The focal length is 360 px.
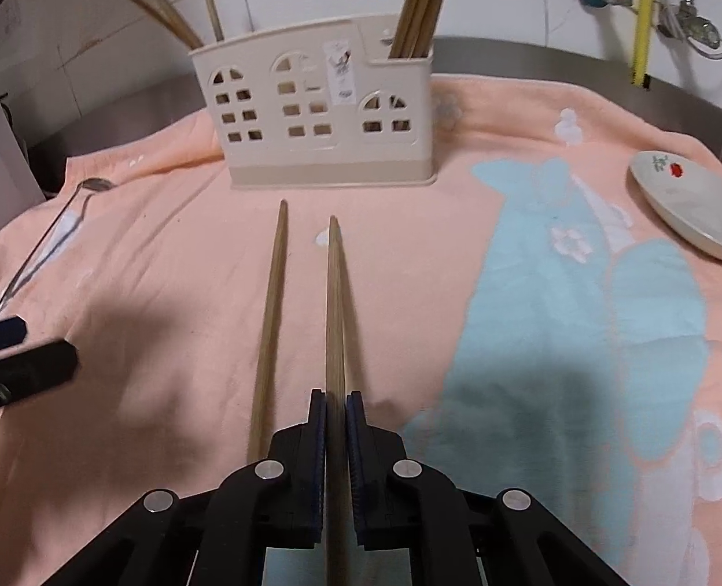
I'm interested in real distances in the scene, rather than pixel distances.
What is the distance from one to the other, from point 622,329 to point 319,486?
0.598 ft

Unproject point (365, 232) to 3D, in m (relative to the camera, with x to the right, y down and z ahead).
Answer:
(0.003, -0.041, 0.241)

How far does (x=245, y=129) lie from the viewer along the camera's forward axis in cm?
26.9

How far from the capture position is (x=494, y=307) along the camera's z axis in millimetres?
183

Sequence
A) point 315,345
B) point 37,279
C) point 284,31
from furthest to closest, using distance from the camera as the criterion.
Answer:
point 37,279 > point 284,31 > point 315,345

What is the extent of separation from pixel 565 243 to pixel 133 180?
0.468 metres

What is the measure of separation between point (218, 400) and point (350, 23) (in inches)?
9.74

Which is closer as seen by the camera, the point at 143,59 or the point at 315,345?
the point at 315,345

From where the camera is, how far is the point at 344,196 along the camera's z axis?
27.9 centimetres

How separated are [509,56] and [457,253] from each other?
0.824 feet

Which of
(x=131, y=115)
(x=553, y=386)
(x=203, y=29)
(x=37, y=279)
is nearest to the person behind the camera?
(x=553, y=386)

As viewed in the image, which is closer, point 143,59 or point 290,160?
point 290,160

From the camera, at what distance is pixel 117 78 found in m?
0.347

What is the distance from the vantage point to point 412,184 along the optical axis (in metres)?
0.282

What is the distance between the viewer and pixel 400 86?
0.227 metres

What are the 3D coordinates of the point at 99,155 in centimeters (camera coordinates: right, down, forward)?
(-38.8, -21.6, 40.1)

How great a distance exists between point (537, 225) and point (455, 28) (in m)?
0.242

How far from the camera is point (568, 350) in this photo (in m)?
0.157

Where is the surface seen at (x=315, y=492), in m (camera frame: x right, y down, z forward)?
(-0.009, 0.044, 0.070)

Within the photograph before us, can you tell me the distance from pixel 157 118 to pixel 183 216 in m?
0.210

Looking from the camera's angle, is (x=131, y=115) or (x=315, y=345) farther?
(x=131, y=115)

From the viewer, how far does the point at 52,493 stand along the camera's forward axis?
112 millimetres

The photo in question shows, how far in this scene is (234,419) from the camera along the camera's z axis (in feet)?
0.484
